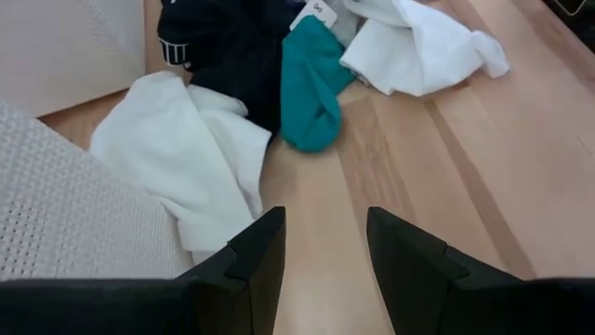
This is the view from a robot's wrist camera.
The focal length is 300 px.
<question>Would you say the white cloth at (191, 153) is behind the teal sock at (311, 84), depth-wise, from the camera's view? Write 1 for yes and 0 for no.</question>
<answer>0</answer>
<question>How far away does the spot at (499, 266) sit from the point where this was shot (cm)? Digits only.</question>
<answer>20.7</answer>
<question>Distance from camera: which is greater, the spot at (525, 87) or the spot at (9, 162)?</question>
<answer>spot at (525, 87)</answer>
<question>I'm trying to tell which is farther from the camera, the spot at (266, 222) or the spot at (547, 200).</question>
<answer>spot at (547, 200)</answer>
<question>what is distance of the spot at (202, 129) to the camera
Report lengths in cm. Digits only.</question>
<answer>26.1</answer>
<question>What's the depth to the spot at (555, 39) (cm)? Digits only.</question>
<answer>26.8</answer>
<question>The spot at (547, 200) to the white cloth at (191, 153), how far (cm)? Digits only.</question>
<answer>27.8</answer>
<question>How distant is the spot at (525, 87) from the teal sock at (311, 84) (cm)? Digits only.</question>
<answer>18.8</answer>
